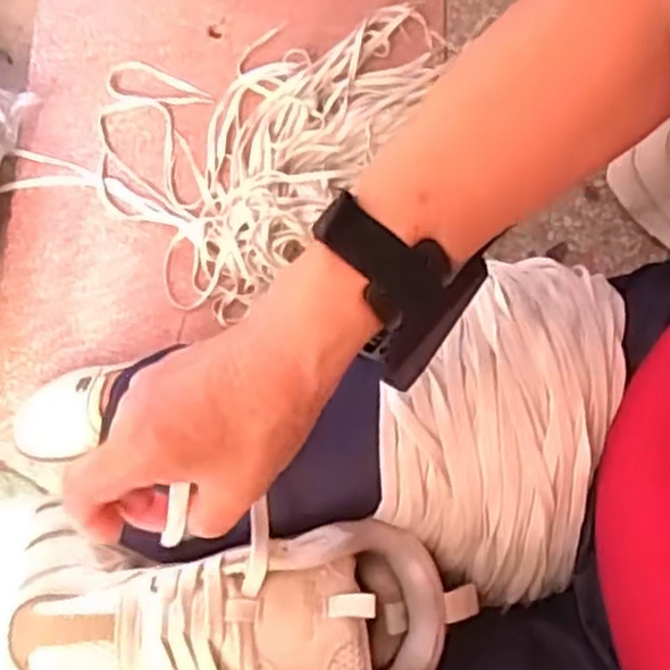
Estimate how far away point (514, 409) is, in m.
0.39
